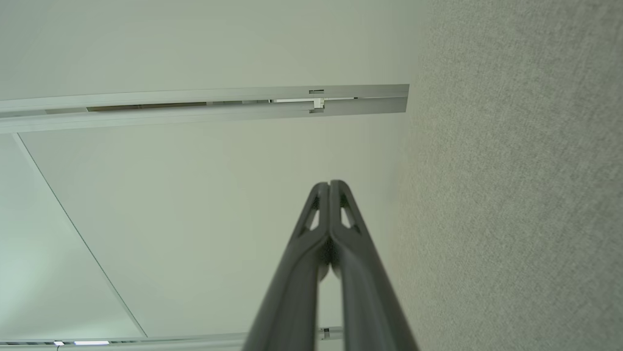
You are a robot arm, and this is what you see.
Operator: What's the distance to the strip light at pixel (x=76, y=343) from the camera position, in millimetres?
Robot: 1309 millimetres
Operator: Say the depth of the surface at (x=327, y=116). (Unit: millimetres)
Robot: 750 millimetres
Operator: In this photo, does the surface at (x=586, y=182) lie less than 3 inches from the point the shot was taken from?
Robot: no
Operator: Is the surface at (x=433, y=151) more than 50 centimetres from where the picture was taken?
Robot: no
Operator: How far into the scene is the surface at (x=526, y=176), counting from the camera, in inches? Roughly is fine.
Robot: 7 inches
